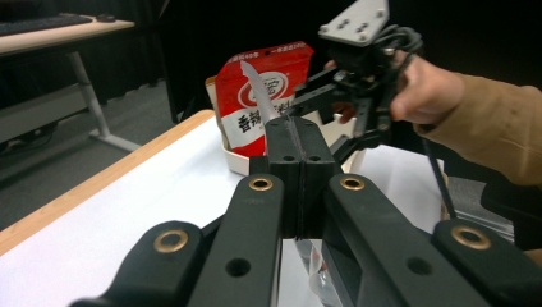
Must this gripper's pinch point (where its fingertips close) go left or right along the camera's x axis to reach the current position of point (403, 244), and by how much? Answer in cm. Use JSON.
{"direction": "right", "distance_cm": 2.1}

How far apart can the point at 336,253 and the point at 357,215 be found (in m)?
0.020

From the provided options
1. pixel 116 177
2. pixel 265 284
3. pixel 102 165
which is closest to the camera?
pixel 265 284

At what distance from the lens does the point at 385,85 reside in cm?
26.0

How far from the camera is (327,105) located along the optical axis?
0.297 meters

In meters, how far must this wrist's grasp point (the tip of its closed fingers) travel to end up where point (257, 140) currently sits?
0.368

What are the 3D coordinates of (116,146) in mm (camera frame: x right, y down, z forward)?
(-1011, -48, 1812)

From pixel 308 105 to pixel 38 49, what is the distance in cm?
121.5

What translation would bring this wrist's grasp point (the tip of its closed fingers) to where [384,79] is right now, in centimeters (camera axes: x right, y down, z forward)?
(10.2, -6.5, 15.3)

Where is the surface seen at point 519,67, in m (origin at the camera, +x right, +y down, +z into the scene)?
(0.650, -0.227, 0.721)

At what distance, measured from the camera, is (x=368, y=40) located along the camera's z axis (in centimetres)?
23.7

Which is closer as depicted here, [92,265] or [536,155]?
[536,155]

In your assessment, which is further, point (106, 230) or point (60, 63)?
point (60, 63)

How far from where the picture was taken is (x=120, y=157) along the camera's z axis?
172.4 cm

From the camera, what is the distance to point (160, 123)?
6.941 ft

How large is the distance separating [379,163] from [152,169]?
1.396ft

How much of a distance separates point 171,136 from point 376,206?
630 millimetres

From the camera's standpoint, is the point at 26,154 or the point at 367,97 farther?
the point at 26,154

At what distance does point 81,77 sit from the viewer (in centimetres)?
161.7

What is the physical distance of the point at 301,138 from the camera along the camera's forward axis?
101 mm

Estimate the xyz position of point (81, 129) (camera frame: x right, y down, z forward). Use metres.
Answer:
(-1.387, -0.175, 2.013)

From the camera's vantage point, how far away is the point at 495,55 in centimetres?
73.1

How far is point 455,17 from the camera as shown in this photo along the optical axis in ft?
2.383

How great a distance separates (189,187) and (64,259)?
7.52 inches

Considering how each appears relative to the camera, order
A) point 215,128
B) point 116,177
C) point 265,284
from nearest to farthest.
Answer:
1. point 265,284
2. point 116,177
3. point 215,128

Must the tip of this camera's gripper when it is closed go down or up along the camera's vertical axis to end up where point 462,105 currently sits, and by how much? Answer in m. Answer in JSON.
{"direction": "up", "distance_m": 0.044}

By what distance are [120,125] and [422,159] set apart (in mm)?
2105
